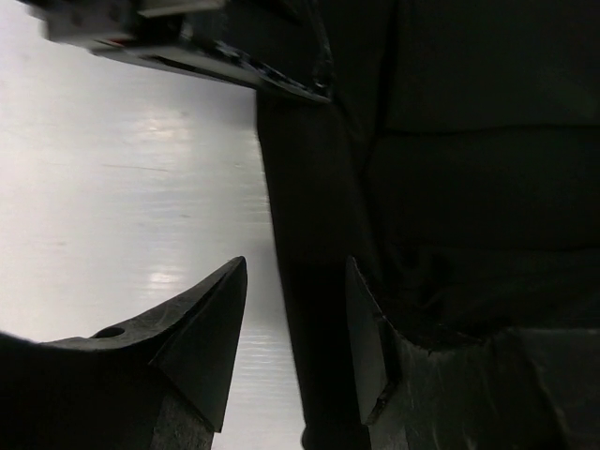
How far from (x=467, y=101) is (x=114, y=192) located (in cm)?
16.8

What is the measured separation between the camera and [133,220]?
177 millimetres

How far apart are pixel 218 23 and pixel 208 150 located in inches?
3.40

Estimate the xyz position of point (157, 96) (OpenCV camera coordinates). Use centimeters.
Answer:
(-6.8, -5.8, 16.7)

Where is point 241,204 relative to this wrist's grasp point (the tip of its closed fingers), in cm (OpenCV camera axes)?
(-2.6, -2.7, 2.6)

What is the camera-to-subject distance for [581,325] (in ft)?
0.56

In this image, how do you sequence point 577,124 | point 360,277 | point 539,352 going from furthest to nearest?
point 577,124
point 360,277
point 539,352

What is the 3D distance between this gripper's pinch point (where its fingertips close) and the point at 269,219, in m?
0.04

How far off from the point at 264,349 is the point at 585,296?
0.512 feet

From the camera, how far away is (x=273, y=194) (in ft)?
0.57

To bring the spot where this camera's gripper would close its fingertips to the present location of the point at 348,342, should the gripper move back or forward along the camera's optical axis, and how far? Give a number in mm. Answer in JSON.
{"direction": "forward", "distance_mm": 23}

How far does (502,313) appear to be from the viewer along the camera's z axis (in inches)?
6.85

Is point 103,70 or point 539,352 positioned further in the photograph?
point 103,70

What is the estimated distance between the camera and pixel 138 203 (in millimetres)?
176

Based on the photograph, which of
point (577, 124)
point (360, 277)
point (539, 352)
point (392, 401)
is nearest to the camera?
point (539, 352)

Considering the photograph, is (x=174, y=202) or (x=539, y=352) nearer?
(x=539, y=352)

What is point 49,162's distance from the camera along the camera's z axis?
173mm

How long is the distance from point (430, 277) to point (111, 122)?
0.17 metres

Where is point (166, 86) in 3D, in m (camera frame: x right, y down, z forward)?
(-0.064, -0.062, 0.167)

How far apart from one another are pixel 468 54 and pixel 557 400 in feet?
0.54

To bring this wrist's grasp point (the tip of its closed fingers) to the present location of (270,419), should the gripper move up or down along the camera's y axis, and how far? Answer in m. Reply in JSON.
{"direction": "down", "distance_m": 0.085}

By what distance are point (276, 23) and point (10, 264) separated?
174 mm

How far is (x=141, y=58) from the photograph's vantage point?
100mm

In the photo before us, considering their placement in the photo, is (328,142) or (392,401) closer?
(392,401)

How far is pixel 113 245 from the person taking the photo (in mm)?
179

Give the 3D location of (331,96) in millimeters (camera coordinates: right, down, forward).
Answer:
(10, -56, 162)

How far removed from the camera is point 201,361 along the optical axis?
90 mm
